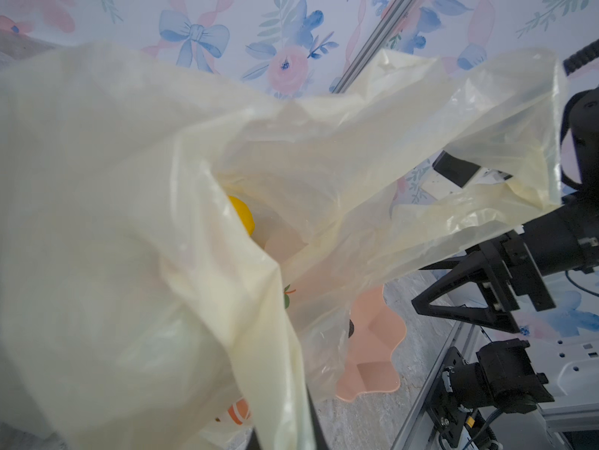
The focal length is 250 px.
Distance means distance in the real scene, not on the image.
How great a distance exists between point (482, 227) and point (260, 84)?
0.67 metres

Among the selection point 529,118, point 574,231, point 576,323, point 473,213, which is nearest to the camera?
point 529,118

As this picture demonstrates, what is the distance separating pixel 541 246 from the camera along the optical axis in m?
0.22

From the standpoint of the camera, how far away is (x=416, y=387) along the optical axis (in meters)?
0.43

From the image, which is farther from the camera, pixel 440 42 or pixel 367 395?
pixel 440 42

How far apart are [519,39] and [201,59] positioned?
730 millimetres

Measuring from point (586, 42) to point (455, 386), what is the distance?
0.70 meters

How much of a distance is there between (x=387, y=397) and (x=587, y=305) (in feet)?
1.77

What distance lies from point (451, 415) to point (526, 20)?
796mm

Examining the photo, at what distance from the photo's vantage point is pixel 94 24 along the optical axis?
0.41m

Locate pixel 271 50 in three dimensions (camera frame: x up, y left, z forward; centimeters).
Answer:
(40.7, 7.2, 63.1)

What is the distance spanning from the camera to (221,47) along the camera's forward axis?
555mm

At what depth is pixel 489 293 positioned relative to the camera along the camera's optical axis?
8.79 inches

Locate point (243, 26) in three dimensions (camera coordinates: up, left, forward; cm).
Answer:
(40.5, 12.3, 55.0)

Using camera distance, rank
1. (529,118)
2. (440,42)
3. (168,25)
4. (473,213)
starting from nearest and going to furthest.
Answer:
(529,118) < (473,213) < (168,25) < (440,42)

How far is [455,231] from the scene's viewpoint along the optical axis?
17.3 cm

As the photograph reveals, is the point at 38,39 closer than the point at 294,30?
Yes

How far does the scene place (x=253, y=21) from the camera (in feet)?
1.82

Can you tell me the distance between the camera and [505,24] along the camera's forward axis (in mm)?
621

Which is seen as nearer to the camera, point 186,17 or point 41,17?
point 41,17

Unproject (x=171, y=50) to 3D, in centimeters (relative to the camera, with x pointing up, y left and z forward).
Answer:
(33.0, 26.0, 50.3)

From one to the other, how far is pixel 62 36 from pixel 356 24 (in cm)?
67.2

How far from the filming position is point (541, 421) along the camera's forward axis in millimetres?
610
